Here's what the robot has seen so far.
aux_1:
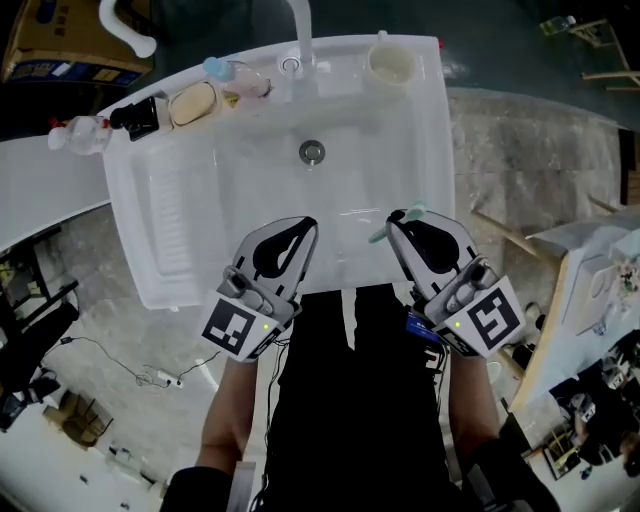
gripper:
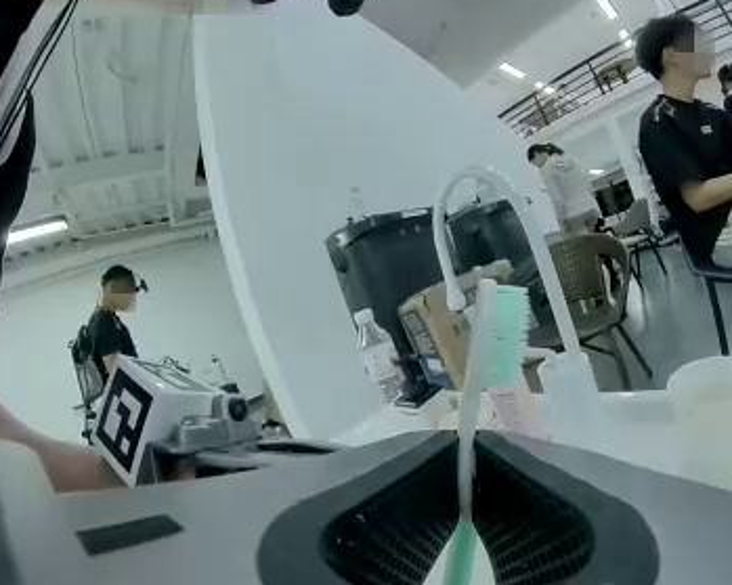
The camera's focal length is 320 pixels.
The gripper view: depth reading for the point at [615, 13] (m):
3.2
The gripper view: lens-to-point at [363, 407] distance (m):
0.9
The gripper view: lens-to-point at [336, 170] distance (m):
1.7
